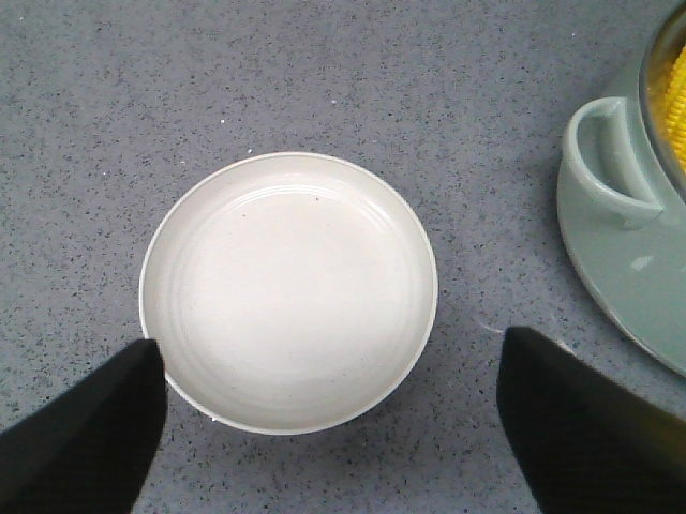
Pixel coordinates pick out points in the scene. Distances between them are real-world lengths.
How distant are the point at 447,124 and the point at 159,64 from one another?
252mm

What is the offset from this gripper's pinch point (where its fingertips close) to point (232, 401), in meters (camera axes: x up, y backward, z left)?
(-0.070, -0.205, 0.059)

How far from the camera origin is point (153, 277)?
354 millimetres

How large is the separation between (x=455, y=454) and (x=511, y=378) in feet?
0.795

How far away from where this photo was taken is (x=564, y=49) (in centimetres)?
47.2

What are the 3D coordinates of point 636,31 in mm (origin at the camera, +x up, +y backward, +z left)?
(183, -480, -274)

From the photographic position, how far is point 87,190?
1.351ft

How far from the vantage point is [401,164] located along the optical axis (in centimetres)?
42.1

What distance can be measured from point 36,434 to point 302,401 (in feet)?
0.860

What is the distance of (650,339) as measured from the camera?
0.318m

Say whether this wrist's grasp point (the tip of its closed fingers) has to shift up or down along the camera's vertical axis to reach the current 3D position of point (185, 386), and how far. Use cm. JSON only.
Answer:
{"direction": "down", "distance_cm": 6.0}

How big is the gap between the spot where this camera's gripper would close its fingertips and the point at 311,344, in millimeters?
233

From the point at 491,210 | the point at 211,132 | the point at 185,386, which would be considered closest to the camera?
the point at 185,386

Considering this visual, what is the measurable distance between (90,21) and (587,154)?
0.431 meters

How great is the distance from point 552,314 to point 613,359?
46mm

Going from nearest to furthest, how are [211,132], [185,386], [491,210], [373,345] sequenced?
1. [185,386]
2. [373,345]
3. [491,210]
4. [211,132]

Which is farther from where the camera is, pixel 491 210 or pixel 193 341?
pixel 491 210

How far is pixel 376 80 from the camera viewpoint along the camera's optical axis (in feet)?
1.504

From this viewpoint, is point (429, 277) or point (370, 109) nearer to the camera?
point (429, 277)

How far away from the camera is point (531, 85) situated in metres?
0.455

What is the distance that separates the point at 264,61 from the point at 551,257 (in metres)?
0.285

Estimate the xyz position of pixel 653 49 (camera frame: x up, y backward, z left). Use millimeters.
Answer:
(103, -295, -178)

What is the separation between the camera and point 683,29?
30.5 cm

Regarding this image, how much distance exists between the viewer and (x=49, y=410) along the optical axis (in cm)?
8.8

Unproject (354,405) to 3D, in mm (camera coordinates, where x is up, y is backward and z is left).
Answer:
(-101, -321, -15)

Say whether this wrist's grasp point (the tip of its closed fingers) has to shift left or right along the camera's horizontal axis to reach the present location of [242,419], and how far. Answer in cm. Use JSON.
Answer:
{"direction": "left", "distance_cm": 5.1}
